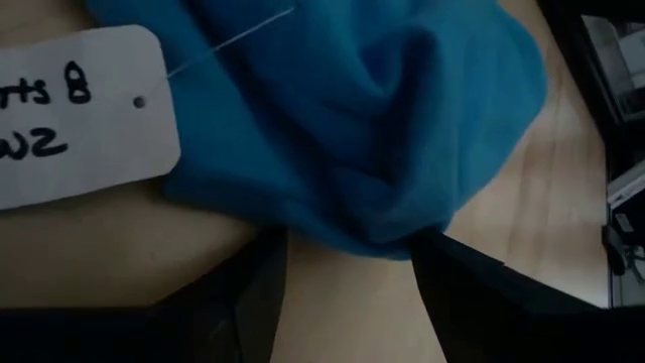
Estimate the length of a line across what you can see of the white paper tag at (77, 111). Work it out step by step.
True size ≈ 3.5 cm
Edges: (63, 40), (93, 190)
Apparent size = √((93 - 63)² + (190 - 40)²) = 153 px
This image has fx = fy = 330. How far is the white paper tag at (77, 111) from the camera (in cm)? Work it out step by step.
Distance from the camera = focal length × true size / apparent size = 330 × 3.5 / 153 = 7.5 cm
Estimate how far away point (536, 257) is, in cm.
24.5
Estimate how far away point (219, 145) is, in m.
0.091
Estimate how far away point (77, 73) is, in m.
0.075
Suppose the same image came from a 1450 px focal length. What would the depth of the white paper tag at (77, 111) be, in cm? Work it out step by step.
Distance from the camera = focal length × true size / apparent size = 1450 × 3.5 / 153 = 33.2 cm
